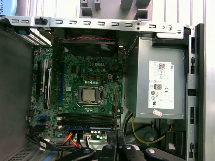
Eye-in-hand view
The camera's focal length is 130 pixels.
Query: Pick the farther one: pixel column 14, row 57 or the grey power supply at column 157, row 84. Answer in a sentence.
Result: Comparing pixel column 14, row 57 with the grey power supply at column 157, row 84, the object at greater depth is pixel column 14, row 57.
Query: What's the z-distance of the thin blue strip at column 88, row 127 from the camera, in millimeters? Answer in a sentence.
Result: The camera sees the thin blue strip at column 88, row 127 at a depth of 341 mm.
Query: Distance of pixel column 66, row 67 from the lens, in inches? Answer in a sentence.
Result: The camera sees pixel column 66, row 67 at a depth of 14.2 in.
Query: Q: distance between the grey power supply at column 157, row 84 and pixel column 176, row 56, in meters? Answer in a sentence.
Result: Between the grey power supply at column 157, row 84 and pixel column 176, row 56, the distance is 0.057 m.
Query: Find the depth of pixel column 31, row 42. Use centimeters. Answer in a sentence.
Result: The range from the camera to pixel column 31, row 42 is 33.3 cm.
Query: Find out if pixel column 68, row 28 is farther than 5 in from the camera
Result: yep
